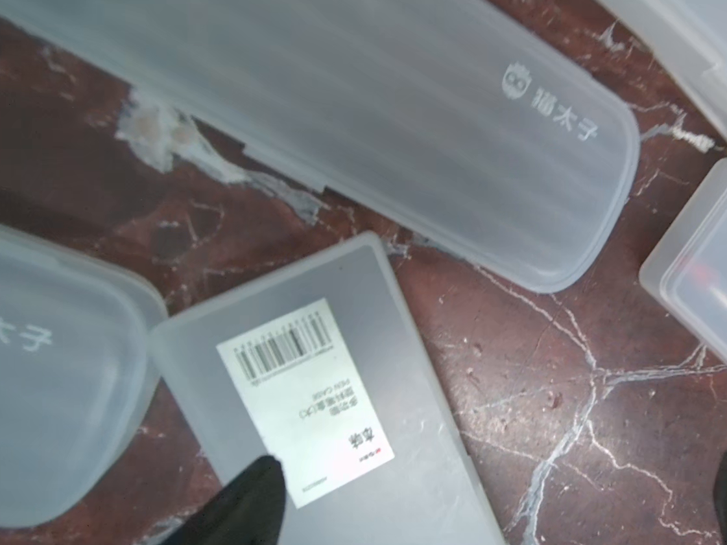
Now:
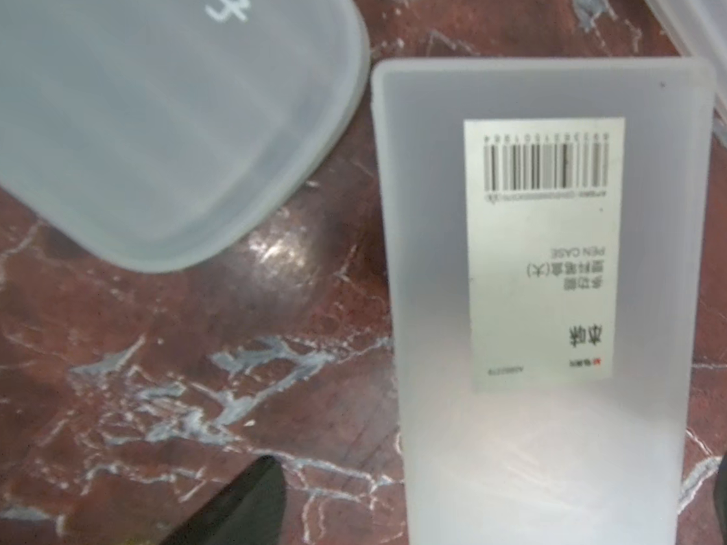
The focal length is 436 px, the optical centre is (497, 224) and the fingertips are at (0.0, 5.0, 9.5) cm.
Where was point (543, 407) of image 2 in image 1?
[355, 496]
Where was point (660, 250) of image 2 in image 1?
[391, 362]
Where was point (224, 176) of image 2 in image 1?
[78, 434]
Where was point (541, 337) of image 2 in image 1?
[329, 452]
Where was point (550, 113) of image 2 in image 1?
[272, 316]
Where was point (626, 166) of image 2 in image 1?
[340, 324]
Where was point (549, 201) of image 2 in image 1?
[296, 368]
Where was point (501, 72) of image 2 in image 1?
[229, 305]
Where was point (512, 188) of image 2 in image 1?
[266, 371]
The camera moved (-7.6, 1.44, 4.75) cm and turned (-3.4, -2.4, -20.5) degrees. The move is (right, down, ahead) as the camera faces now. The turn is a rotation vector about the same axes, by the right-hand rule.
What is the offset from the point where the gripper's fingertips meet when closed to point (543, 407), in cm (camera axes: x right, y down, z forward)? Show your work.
Match in image 1: (355, 496)
Lens distortion: small
Corrected for the turn = (355, 496) rotated by (3.4, 2.4, 20.5) degrees = (301, 398)
Shift in x = 301 − 543 = -242 px
Pixels from centre = 301 − 497 = -196 px
Depth = (focal length × move right − pixels from centre × move ahead) ÷ shift = (436 × (-7.6) − (-196) × 4.75) ÷ (-242) = (-3313.6 − (-931)) ÷ (-242) = -2382.6 ÷ (-242) = 9.8 cm
Right of the camera ≈ 1.0 cm
Down from the camera ≈ 3.9 cm
From the fingertips = (right, down, depth) − fingertips = (1.0, 3.9, 9.8) − (0.0, 5.0, 9.5) = (1.0, -1.1, 0.3) cm
Between the fingers? maybe
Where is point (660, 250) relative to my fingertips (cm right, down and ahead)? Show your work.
Match in image 1: (391, 362)
Lens distortion: small
Corrected for the turn = (391, 362) rotated by (3.4, 2.4, 20.5) degrees = (375, 292)
Shift in x = 375 − 660 = -285 px
Pixels from centre = 375 − 497 = -122 px
Depth = (focal length × move right − pixels from centre × move ahead) ÷ shift = (436 × (-7.6) − (-122) × 4.75) ÷ (-285) = (-3313.6 − (-579.5)) ÷ (-285) = -2734.1 ÷ (-285) = 9.6 cm
Right of the camera = (x − centre x) × depth ÷ focal length = (660 − 497) × 9.6 ÷ 436 = 3.6 cm
Down from the camera = (y − centre y) × depth ÷ focal length = (250 − 224) × 9.6 ÷ 436 = 0.6 cm
From the fingertips = (right, down, depth) − fingertips = (3.6, 0.6, 9.6) − (0.0, 5.0, 9.5) = (3.6, -4.4, 0.1) cm
Between the fingers? no
